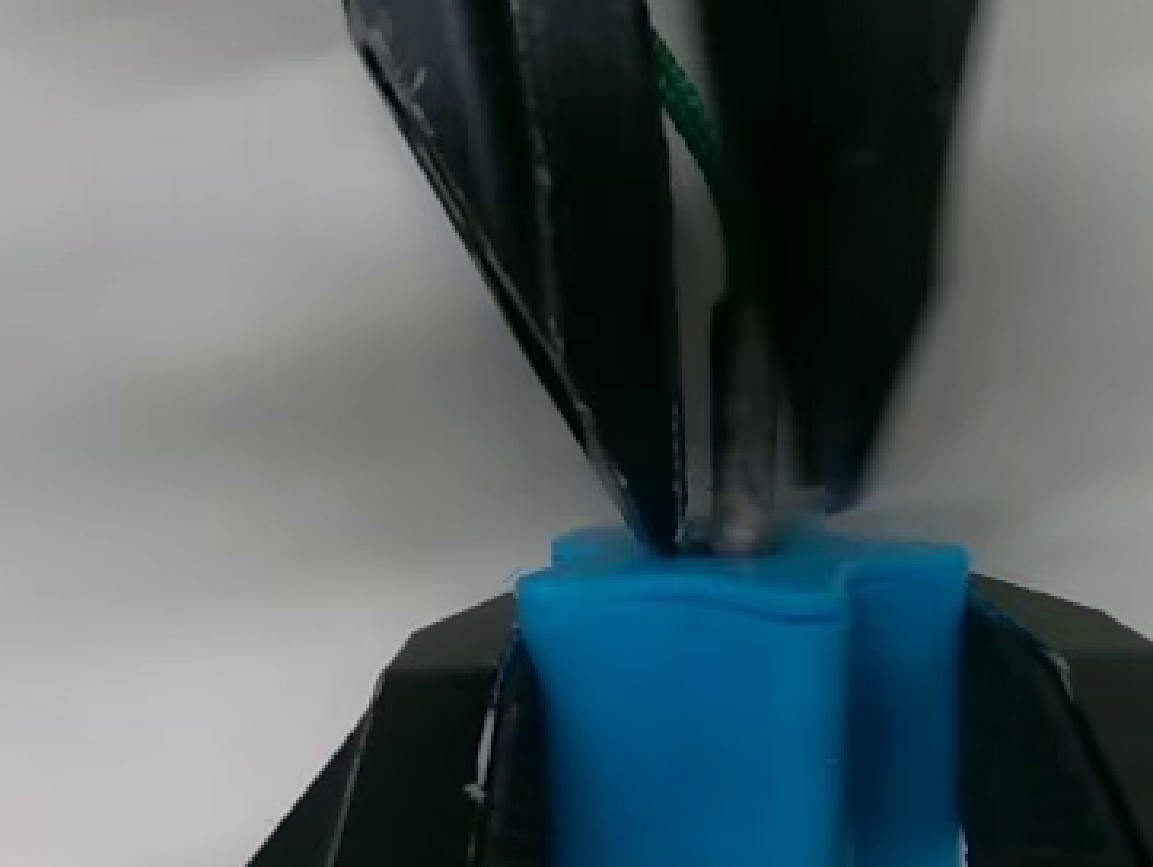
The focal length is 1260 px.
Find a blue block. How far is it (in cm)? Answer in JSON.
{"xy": [746, 772], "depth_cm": 8.0}
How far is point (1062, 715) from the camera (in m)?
0.072
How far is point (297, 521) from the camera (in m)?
0.106
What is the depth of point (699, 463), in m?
0.102
